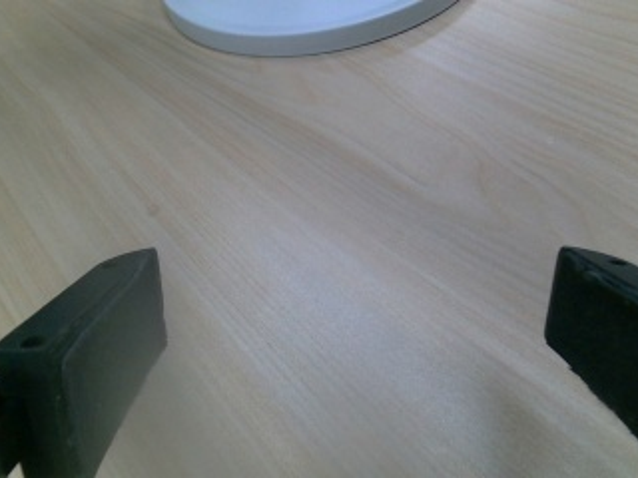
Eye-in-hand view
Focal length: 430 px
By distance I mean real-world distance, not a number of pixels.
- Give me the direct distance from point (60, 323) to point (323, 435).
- 8.1 cm
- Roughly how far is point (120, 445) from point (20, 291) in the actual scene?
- 7.9 cm
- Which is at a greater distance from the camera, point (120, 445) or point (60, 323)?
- point (120, 445)
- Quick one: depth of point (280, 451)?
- 12.0 cm
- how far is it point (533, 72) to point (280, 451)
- 18.2 cm
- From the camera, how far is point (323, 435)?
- 12.1 cm
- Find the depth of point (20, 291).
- 16.4 cm
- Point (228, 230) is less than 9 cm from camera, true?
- no
